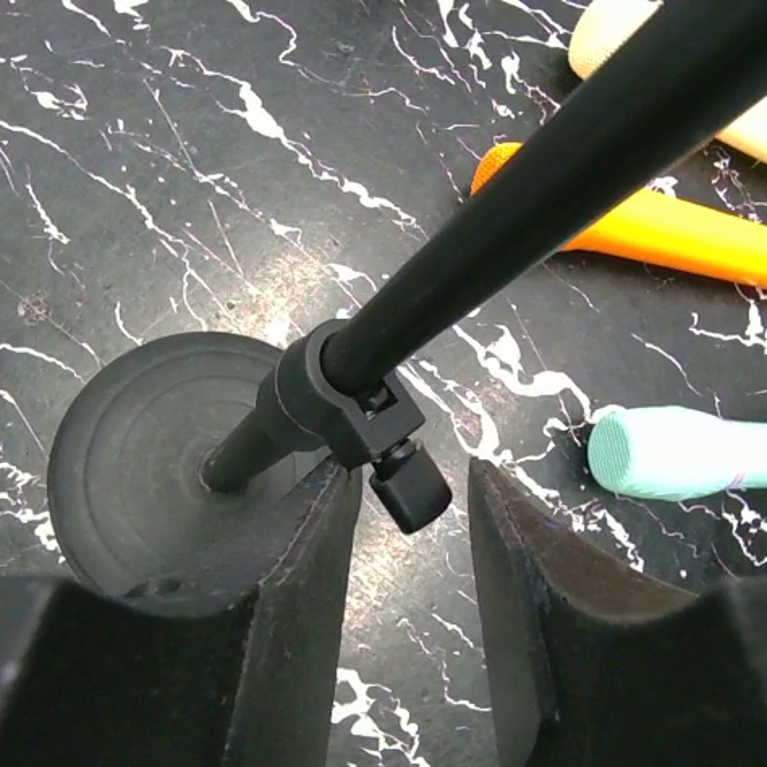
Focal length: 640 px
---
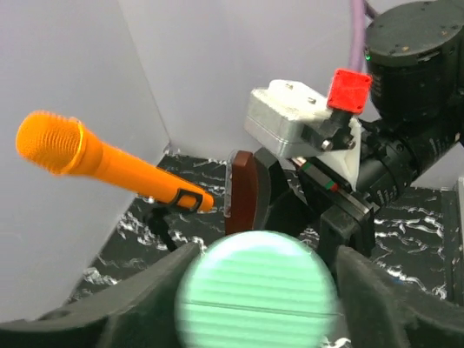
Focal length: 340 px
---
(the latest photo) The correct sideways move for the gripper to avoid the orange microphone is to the right.
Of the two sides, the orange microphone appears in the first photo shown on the right.
